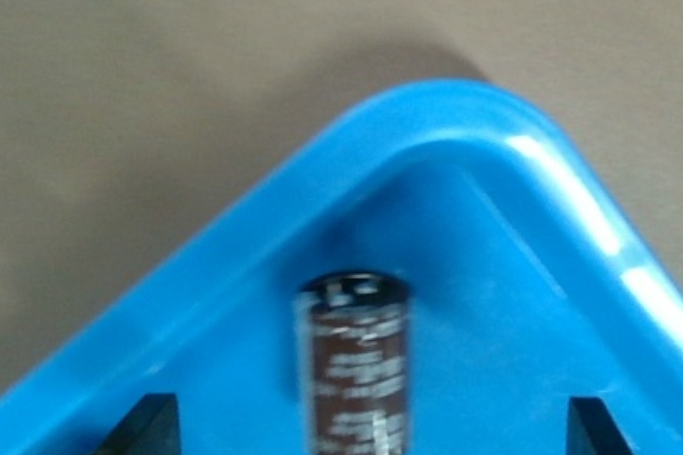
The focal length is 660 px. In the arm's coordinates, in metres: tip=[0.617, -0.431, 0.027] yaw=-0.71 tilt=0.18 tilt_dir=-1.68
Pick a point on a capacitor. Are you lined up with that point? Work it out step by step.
Capacitor: pixel (355, 370)
Going straight down, the gripper lands at: (373, 432)
Error right in the picture ≈ -0.003 m
Error up in the picture ≈ 0.019 m
Picture right, in the arm's axes = (cos(yaw), sin(yaw)) = (cos(-0.71), sin(-0.71)) = (0.758, -0.652)
Picture up, in the arm's axes = (-sin(yaw), cos(yaw)) = (0.652, 0.758)
Move = error right × picture right + error up × picture up = -0.003 × (0.758, -0.652) + 0.019 × (0.652, 0.758) = (0.010, 0.016) m
New position = tip + move = (0.617, -0.431) + (0.010, 0.016) = (0.627, -0.415) m
Length of the move = √(0.010² + 0.016²) = 0.019 m
Lined up (within 0.02 m)? 0.019 < 0.02, so yes
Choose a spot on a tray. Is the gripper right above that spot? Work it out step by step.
Tray: pixel (445, 119)
Going straight down, the gripper lands at: (373, 432)
Error right in the picture ≈ 0.019 m
Error up in the picture ≈ 0.078 m
Picture right, in the arm's axes = (cos(yaw), sin(yaw)) = (cos(-0.71), sin(-0.71)) = (0.758, -0.652)
Picture up, in the arm's axes = (-sin(yaw), cos(yaw)) = (0.652, 0.758)
Move = error right × picture right + error up × picture up = 0.019 × (0.758, -0.652) + 0.078 × (0.652, 0.758) = (0.065, 0.047) m
New position = tip + move = (0.617, -0.431) + (0.065, 0.047) = (0.682, -0.384) m
Length of the move = √(0.065² + 0.047²) = 0.080 m
Lined up (within 0.02 m)? 0.080 ≥ 0.02, so no
